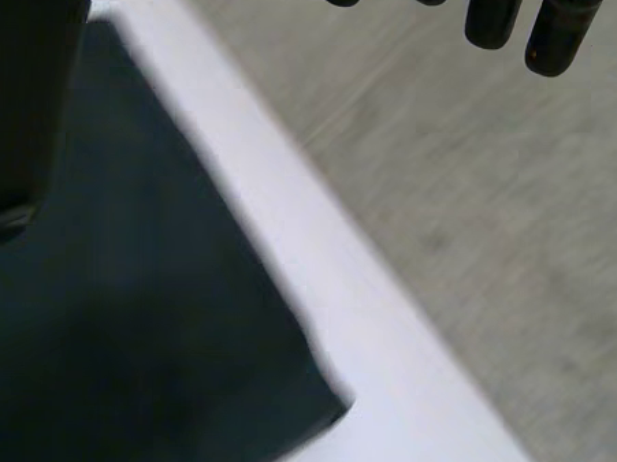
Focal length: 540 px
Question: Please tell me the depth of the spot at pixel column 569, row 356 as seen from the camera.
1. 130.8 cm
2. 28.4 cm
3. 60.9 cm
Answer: 3.

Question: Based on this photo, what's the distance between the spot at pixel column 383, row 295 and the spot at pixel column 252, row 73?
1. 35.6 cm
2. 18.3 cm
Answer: 1.

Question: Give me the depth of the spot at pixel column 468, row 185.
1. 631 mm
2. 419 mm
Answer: 1.

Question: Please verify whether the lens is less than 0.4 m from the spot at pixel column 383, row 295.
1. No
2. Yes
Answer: 1.

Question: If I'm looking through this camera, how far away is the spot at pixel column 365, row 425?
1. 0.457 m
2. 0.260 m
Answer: 1.

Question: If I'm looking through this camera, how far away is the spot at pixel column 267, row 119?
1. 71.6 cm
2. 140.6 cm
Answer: 1.

